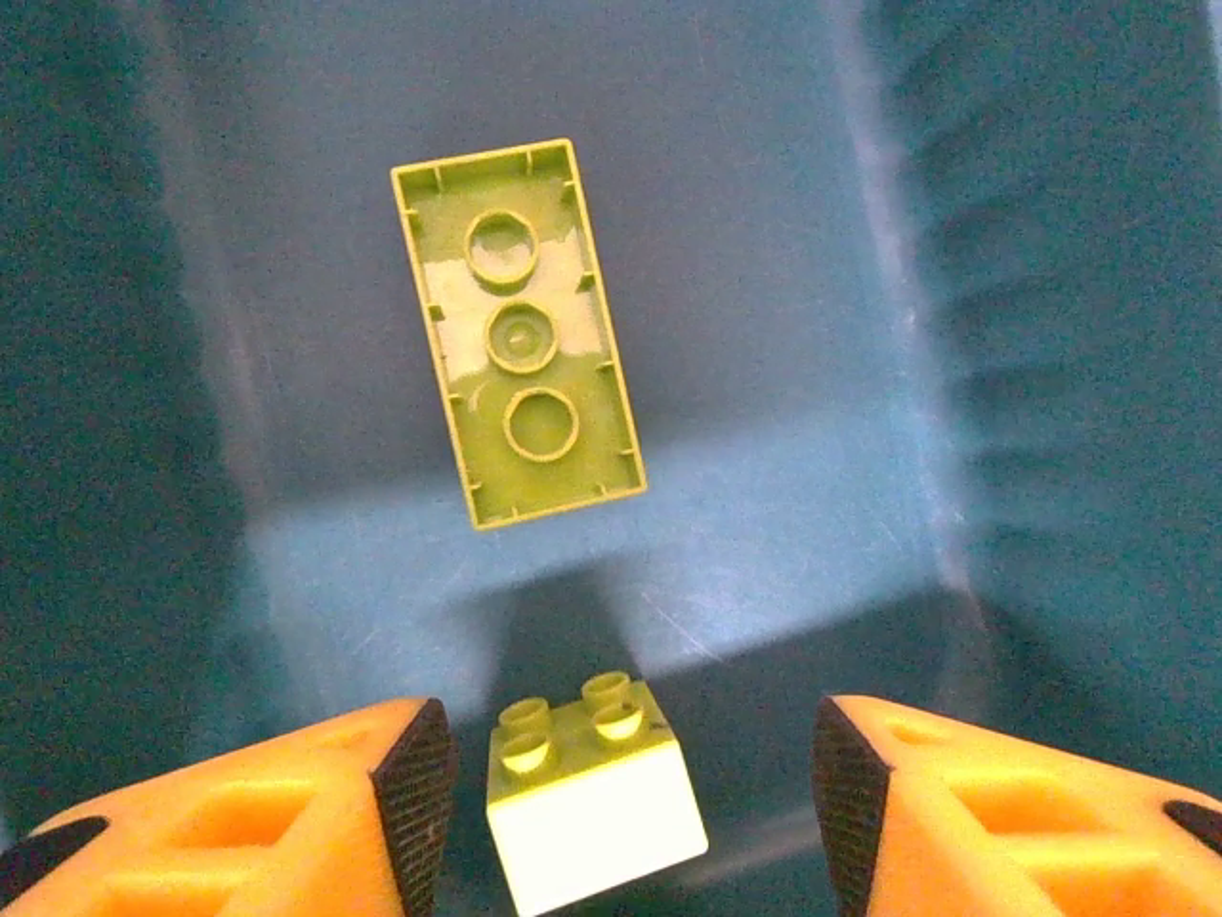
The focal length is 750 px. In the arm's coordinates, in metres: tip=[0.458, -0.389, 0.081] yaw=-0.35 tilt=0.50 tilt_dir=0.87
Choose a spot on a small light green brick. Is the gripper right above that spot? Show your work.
Small light green brick: pixel (583, 791)
Going straight down, the gripper lands at: (582, 641)
Error right in the image ≈ -0.004 m
Error up in the image ≈ -0.016 m
Image right, in the arm's axes = (cos(yaw), sin(yaw)) = (cos(-0.35), sin(-0.35)) = (0.939, -0.343)
Image up, in the arm's axes = (-sin(yaw), cos(yaw)) = (0.343, 0.939)
Move = error right × image right + error up × image up = -0.004 × (0.939, -0.343) + (-0.016) × (0.343, 0.939) = (-0.009, -0.014) m
Goal = tip + move = (0.458, -0.389) + (-0.009, -0.014) = (0.449, -0.403) m
Distance to move = √((-0.009)² + (-0.014)²) = 0.017 m
Lined up (within 0.02 m)? 0.017 < 0.02, so yes
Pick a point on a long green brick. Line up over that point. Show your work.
Long green brick: pixel (518, 356)
Going straight down, the gripper lands at: (582, 641)
Error right in the image ≈ -0.012 m
Error up in the image ≈ 0.053 m
Image right, in the arm's axes = (cos(yaw), sin(yaw)) = (cos(-0.35), sin(-0.35)) = (0.939, -0.343)
Image up, in the arm's axes = (-sin(yaw), cos(yaw)) = (0.343, 0.939)
Move = error right × image right + error up × image up = -0.012 × (0.939, -0.343) + 0.053 × (0.343, 0.939) = (0.007, 0.054) m
Goal = tip + move = (0.458, -0.389) + (0.007, 0.054) = (0.465, -0.335) m
Distance to move = √(0.007² + 0.054²) = 0.054 m
Lined up to begin with (within 0.02 m)? 0.054 ≥ 0.02, so no
